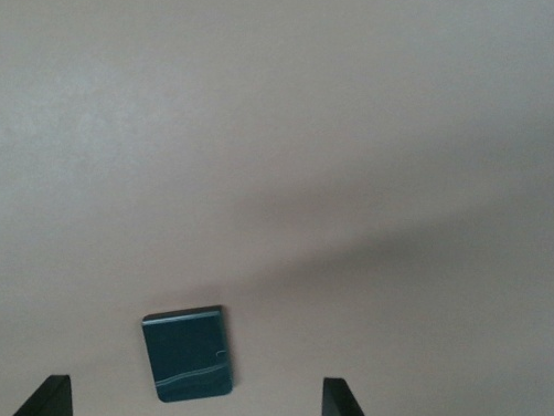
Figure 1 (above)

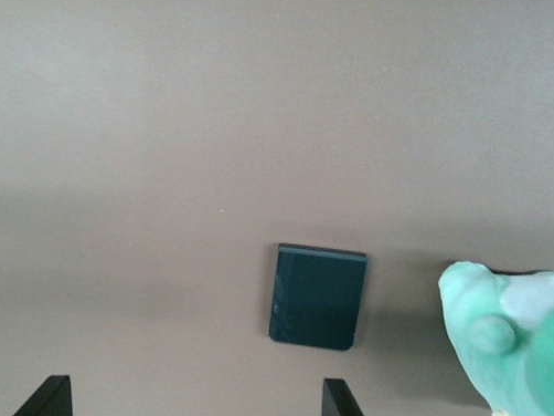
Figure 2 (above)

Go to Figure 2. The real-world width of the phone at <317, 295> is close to 2.8 in.
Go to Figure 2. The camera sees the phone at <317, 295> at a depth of 13.9 in.
